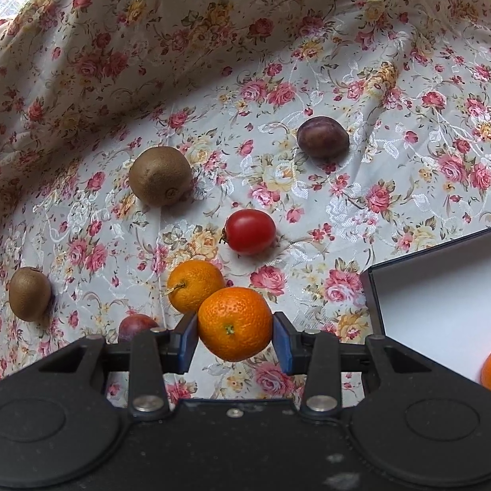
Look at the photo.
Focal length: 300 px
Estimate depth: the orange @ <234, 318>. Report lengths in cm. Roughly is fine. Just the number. 12
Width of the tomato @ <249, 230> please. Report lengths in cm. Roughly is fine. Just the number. 4
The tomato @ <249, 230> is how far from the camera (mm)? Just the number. 209
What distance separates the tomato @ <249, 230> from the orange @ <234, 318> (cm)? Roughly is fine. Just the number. 10
